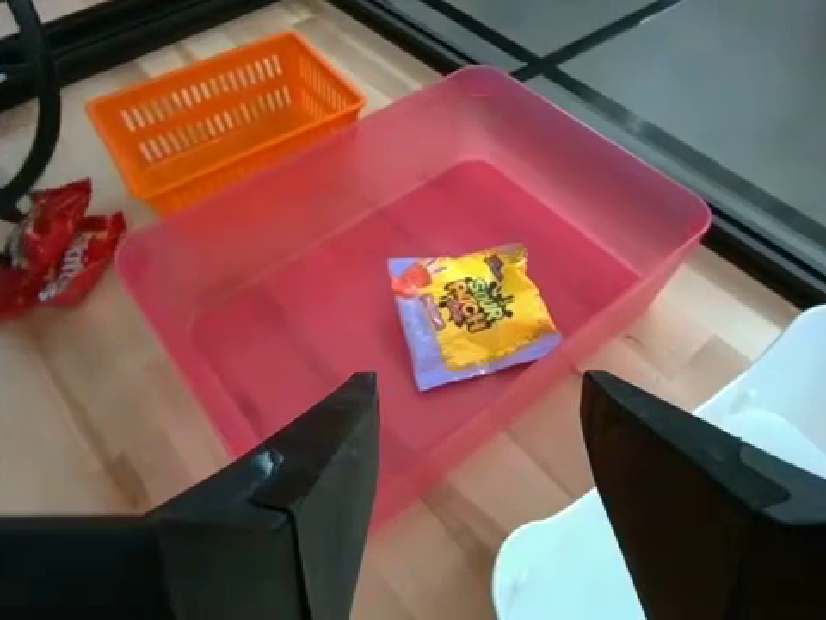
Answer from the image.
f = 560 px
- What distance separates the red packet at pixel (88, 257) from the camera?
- around 34.6 cm
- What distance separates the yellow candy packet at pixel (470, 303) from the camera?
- around 31.7 cm
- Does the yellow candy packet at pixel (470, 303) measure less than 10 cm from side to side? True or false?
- true
